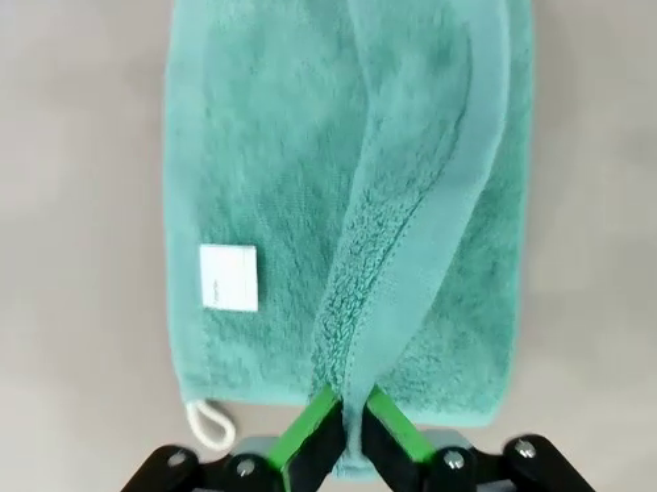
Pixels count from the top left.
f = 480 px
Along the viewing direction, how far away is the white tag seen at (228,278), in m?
It's roughly 0.240 meters from the lens.
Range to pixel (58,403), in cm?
25.6 centimeters.
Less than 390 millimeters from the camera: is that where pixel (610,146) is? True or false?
true
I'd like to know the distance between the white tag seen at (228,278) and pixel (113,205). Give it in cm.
About 7.3 centimeters apart.
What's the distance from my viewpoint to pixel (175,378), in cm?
Close to 25.1 centimeters.
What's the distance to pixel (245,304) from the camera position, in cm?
I'd estimate 24.2 centimeters.
